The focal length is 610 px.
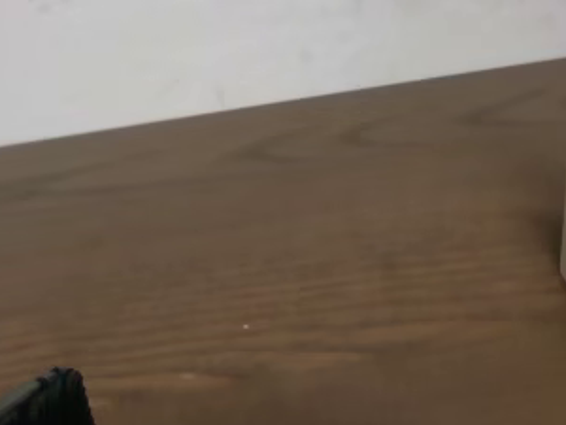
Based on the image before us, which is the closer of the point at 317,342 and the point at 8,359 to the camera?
the point at 317,342

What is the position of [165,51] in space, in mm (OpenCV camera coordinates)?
(-108, -151, 586)

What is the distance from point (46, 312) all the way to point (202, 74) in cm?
28.3

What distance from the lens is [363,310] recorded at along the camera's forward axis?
353 mm

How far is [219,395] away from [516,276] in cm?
17.9

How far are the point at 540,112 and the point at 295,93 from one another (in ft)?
0.779

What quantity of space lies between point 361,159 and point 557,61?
262mm

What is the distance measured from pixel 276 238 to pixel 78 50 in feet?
0.966

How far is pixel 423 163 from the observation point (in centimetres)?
47.3

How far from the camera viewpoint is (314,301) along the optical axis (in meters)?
0.367

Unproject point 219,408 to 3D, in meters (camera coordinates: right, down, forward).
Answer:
(-0.030, 0.097, 0.315)

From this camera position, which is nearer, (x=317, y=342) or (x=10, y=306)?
(x=317, y=342)

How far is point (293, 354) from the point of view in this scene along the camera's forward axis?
336mm

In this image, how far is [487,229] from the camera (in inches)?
15.39

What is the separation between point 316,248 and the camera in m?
0.408

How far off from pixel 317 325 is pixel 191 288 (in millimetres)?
93

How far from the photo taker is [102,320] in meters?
0.390

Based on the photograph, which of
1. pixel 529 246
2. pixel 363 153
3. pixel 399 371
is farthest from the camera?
pixel 363 153

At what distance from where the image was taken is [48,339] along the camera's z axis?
385 mm

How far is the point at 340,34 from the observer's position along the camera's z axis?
57.8 cm

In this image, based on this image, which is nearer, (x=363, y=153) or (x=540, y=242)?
(x=540, y=242)

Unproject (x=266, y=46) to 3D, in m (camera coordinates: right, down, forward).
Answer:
(-0.014, -0.158, 0.584)

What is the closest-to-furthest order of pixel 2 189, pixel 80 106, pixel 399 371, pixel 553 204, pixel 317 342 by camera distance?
pixel 399 371 → pixel 317 342 → pixel 553 204 → pixel 2 189 → pixel 80 106
